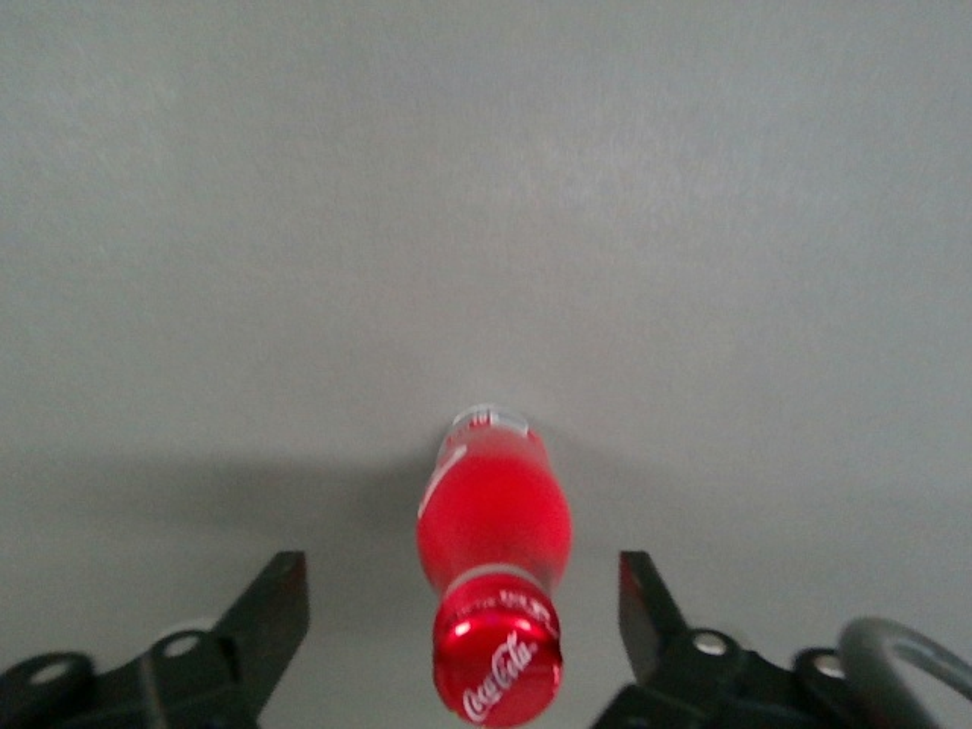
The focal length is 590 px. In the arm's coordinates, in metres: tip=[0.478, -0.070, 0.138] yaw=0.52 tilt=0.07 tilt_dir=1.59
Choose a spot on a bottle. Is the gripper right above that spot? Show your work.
Bottle: at (494, 523)
Where the gripper would land: (456, 566)
Gap right in the image ≈ 0.010 m
Gap up in the image ≈ 0.009 m
Image right, in the arm's axes = (cos(yaw), sin(yaw)) = (cos(0.52), sin(0.52)) = (0.868, 0.497)
Image up, in the arm's axes = (-sin(yaw), cos(yaw)) = (-0.497, 0.868)
Move = gap right × image right + gap up × image up = 0.010 × (0.868, 0.497) + 0.009 × (-0.497, 0.868) = (0.004, 0.013) m
Goal = tip + move = (0.478, -0.070) + (0.004, 0.013) = (0.482, -0.057) m
Distance to move = √(0.004² + 0.013²) = 0.014 m
Lined up (within 0.02 m)? 0.014 < 0.02, so yes
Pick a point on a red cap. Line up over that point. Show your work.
Red cap: at (497, 665)
Where the gripper would land: (456, 566)
Gap right in the image ≈ 0.009 m
Gap up in the image ≈ -0.004 m
Image right, in the arm's axes = (cos(yaw), sin(yaw)) = (cos(0.52), sin(0.52)) = (0.868, 0.497)
Image up, in the arm's axes = (-sin(yaw), cos(yaw)) = (-0.497, 0.868)
Move = gap right × image right + gap up × image up = 0.009 × (0.868, 0.497) + (-0.004) × (-0.497, 0.868) = (0.010, 0.001) m
Goal = tip + move = (0.478, -0.070) + (0.010, 0.001) = (0.488, -0.069) m
Distance to move = √(0.010² + 0.001²) = 0.010 m
Lined up already (within 0.02 m)? 0.010 < 0.02, so yes
